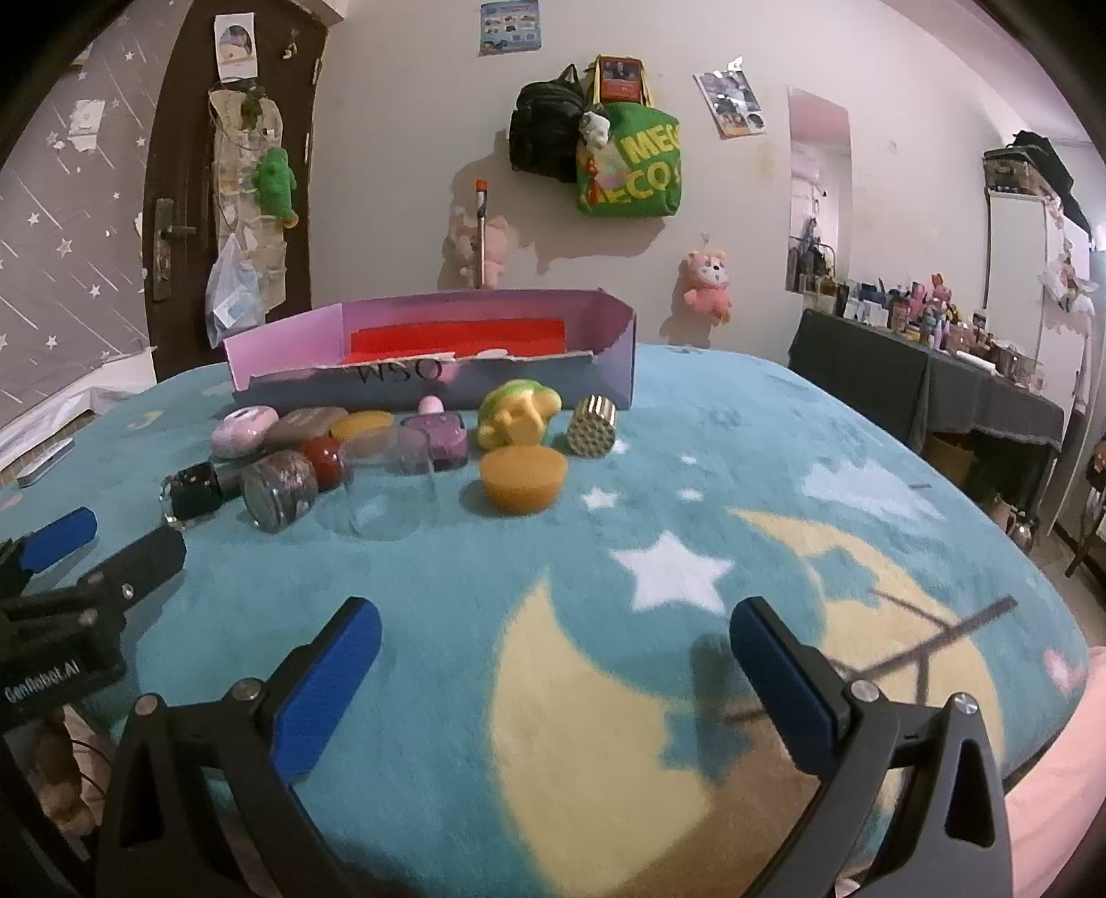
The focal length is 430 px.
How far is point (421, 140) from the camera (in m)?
1.040
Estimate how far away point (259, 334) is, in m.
0.293
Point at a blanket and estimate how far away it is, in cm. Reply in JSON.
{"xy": [761, 484], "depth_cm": 19.5}
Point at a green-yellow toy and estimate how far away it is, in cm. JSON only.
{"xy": [519, 413], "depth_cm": 20.6}
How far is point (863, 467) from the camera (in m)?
0.214
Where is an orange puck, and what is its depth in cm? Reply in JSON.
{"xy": [524, 479], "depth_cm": 16.9}
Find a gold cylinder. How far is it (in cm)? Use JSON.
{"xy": [592, 425], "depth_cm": 21.4}
